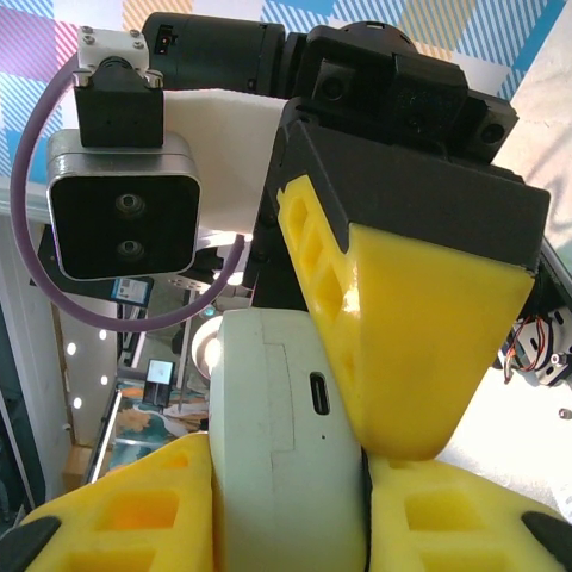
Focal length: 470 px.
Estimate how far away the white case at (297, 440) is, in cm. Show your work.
Physical size ≈ 2.4 cm
Edge pixels: (211, 445), (353, 437)
Apparent size = √((353 - 211)² + (445 - 437)²) = 142 px
Distance from the camera = focal length × physical size / apparent size = 470 × 2.4 / 142 = 7.9 cm
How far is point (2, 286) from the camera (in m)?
3.841
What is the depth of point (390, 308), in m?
0.079
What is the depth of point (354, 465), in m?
0.077
